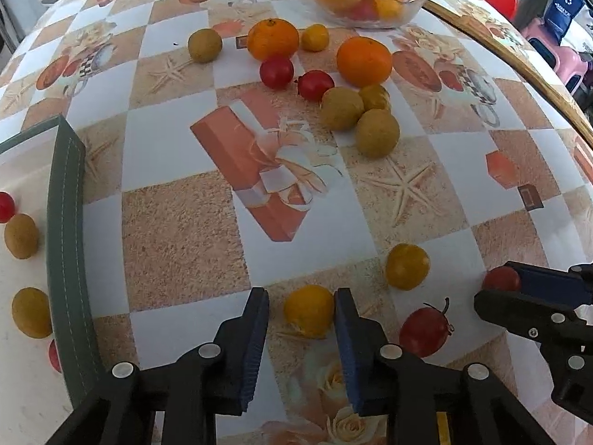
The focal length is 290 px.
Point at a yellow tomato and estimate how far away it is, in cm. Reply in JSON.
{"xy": [308, 310], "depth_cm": 11.2}
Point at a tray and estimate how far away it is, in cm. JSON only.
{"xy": [65, 230], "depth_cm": 11.0}
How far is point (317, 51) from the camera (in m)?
0.19
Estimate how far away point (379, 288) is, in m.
0.13
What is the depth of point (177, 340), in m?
0.12
